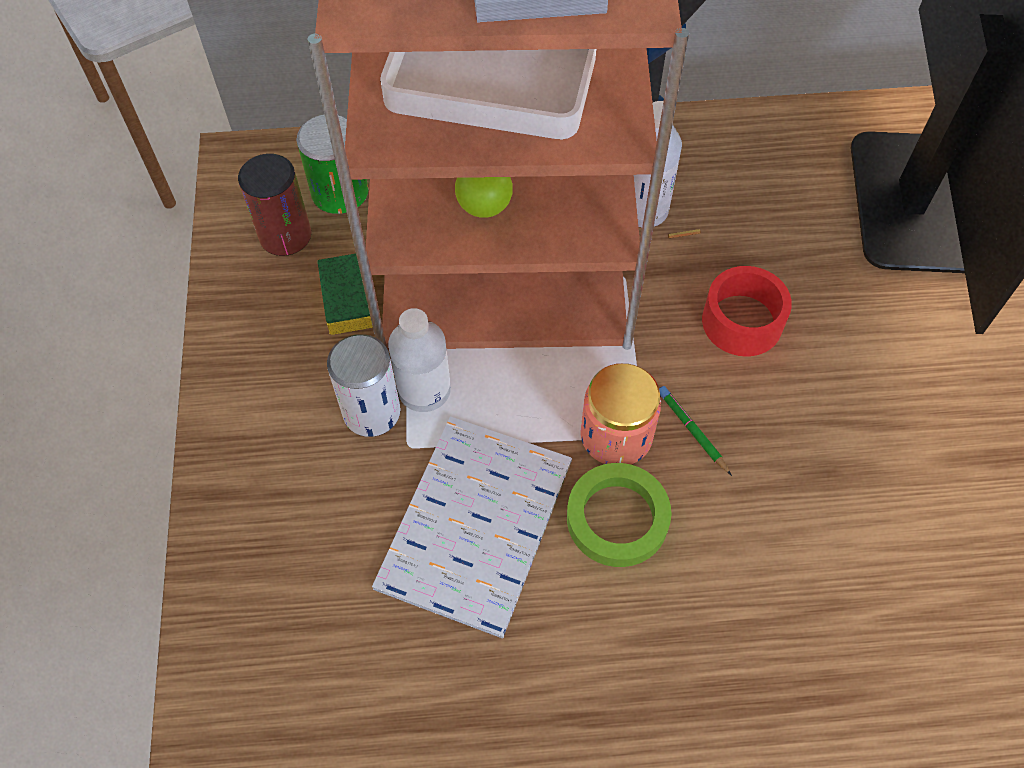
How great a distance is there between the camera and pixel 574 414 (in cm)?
120.5

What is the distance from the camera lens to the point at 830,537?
3.714 feet

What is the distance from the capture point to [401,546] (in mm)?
1118

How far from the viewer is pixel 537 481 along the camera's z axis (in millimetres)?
1154

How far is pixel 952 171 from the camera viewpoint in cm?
124.5

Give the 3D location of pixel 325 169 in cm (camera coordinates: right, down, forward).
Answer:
(-22.5, -25.9, 126.7)

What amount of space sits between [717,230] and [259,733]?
31.44 inches

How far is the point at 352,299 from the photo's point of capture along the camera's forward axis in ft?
4.08

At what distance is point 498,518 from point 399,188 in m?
0.38

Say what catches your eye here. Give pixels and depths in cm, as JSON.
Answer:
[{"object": "can", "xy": [364, 384], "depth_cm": 108.8}, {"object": "monitor", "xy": [961, 148], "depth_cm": 122.1}]

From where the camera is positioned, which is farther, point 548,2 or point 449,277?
point 449,277

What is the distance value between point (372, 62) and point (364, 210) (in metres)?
0.34

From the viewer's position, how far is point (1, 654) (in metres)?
1.86

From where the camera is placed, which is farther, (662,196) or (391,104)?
(662,196)

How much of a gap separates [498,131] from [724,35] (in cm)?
73.7

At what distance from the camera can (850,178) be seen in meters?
1.37

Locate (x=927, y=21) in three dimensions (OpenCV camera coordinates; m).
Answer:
(0.538, -0.469, 1.360)

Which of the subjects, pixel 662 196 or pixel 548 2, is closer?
pixel 548 2
